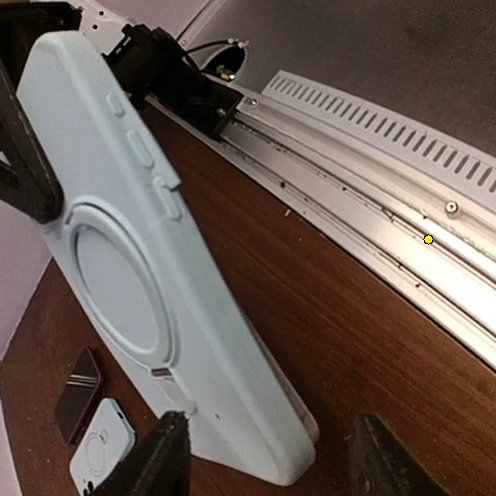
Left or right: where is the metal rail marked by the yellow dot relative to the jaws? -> Right.
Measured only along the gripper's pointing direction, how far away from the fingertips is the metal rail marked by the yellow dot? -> About 19 centimeters.
